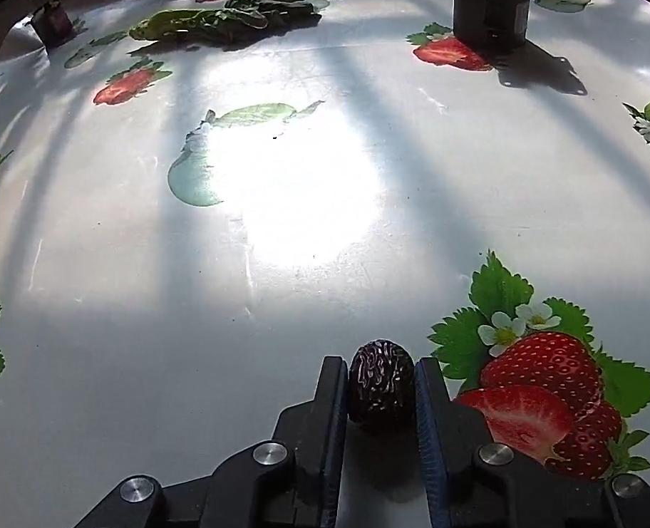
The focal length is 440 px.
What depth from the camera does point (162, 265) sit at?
179 millimetres

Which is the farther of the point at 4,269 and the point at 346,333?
the point at 4,269

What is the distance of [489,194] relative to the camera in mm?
176

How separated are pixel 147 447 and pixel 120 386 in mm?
28

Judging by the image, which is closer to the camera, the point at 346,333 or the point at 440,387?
the point at 440,387

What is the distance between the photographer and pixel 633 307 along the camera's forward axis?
5.12 inches

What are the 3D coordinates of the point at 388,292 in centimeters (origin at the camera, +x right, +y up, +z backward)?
(2.2, -1.0, -15.3)

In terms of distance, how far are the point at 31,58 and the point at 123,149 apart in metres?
0.489

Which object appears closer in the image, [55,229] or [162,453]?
[162,453]

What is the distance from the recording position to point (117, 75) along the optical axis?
34.1 centimetres

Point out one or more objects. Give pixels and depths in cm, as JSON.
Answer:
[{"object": "black pot", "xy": [489, 2], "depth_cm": 24.5}, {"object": "fruit-print tablecloth", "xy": [275, 191], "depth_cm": 19.8}, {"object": "dark wrinkled date", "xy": [380, 395], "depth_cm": 11.2}]

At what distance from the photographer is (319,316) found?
15.2 centimetres

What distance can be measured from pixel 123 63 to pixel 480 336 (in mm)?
398

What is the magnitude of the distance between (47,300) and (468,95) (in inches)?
9.80

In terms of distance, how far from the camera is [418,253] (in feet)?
0.532

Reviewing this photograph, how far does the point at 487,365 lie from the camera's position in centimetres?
12.9

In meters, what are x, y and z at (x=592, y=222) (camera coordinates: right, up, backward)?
(0.111, 0.017, -0.158)

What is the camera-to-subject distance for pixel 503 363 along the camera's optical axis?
0.128 metres
